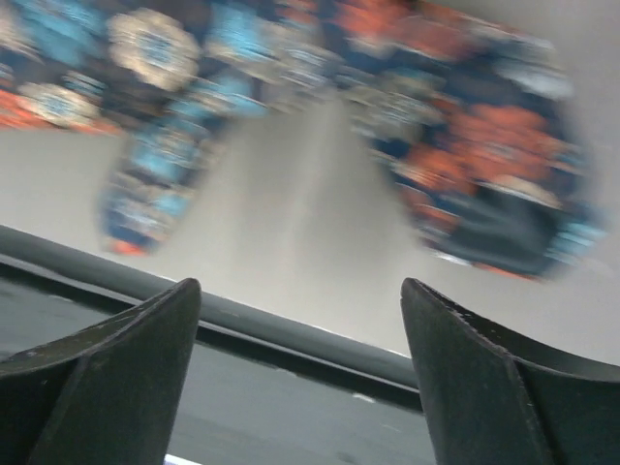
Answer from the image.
From where the picture was taken, the spot at <424, 249> is about 19.5 cm away.
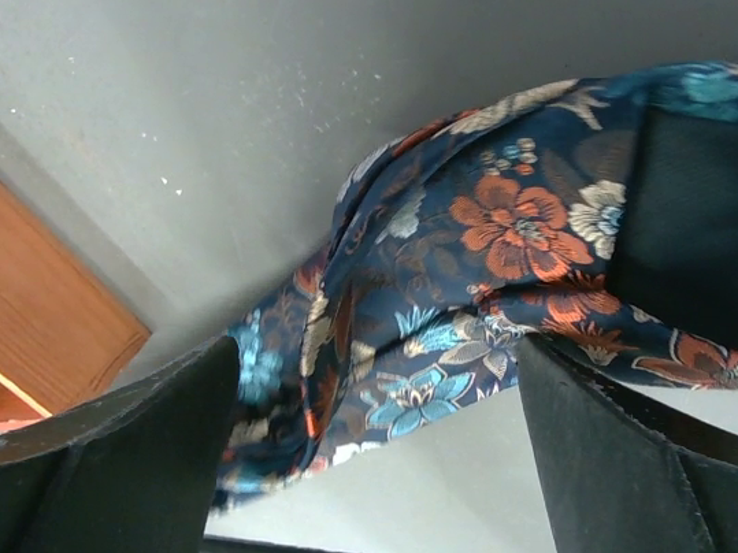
From where the picture was taken, the spot at <275, 542> is about 38.3 cm away.
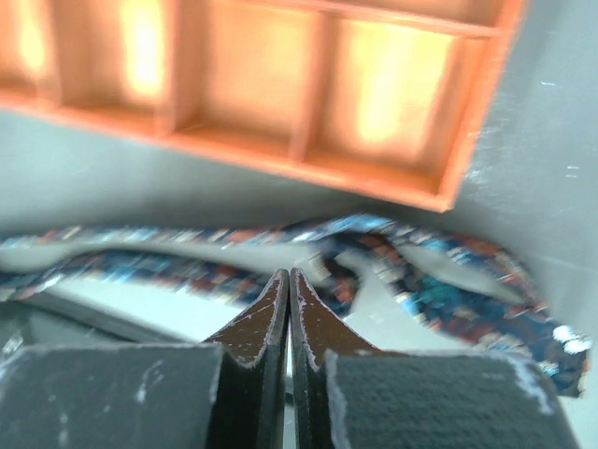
From where the picture was taken, the spot at <241, 427> is about 4.2 cm away.
